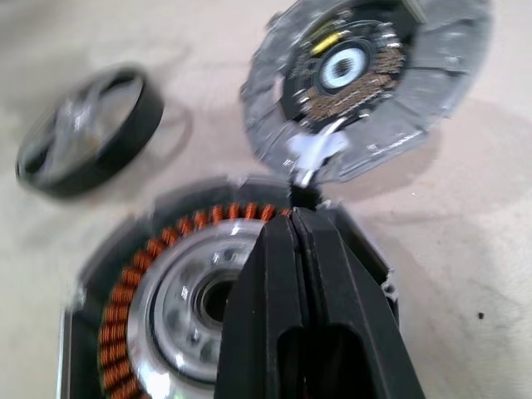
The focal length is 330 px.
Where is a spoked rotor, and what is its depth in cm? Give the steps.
Location: (87, 134)
Edge pixels: (36, 189), (147, 78)
Size in pixels = √((147 − 36)² + (189 − 78)²) = 157 px
Real size ≈ 7.4 cm
Depth = focal length × real size / size in pixels = 330 × 7.4 / 157 = 15.6 cm
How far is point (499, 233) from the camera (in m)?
0.123
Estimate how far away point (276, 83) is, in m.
0.139
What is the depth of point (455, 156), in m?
0.149
